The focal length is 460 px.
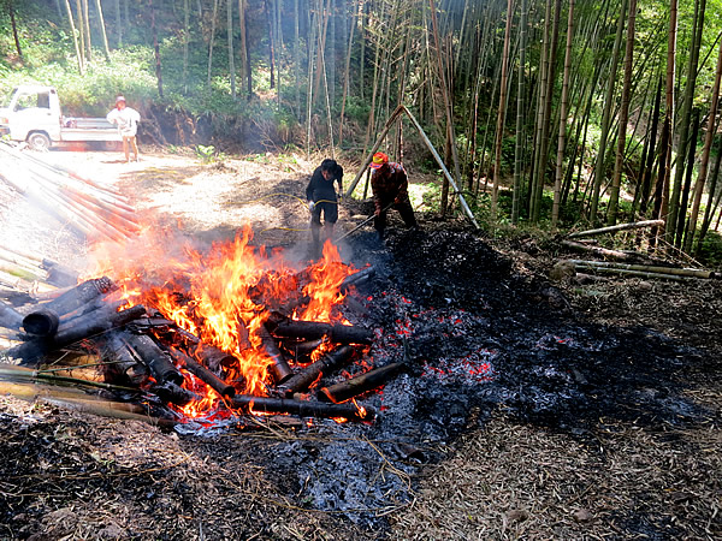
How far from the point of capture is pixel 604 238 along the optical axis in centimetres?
739

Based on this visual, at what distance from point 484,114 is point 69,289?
17.0 m

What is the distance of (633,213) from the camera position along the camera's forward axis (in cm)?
814

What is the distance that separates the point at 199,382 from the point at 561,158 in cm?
604

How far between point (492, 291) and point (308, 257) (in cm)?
295

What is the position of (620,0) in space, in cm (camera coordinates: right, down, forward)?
(463, -482, 823)

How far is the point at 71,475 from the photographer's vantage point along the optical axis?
8.09 feet

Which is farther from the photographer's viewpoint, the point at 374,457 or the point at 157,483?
the point at 374,457

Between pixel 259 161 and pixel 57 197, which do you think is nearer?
pixel 57 197

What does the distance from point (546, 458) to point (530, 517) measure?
60cm

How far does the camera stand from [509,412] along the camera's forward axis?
3752 mm

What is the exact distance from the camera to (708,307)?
5.34 meters

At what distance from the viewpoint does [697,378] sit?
13.2 feet

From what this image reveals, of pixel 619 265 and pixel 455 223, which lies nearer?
pixel 619 265

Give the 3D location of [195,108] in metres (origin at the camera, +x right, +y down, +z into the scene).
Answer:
(-6.01, -5.88, 16.75)

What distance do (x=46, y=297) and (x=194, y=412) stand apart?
2.30 meters

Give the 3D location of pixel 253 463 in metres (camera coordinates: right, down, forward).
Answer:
(-0.70, 1.25, 3.00)

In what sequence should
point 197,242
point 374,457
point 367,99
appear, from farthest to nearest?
point 367,99, point 197,242, point 374,457

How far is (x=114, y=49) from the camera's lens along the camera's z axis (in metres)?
20.5

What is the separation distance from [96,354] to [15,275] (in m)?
1.99

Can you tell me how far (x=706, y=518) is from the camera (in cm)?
245

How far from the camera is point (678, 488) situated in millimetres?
2691

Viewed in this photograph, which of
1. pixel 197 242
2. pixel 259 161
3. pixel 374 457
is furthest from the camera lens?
pixel 259 161
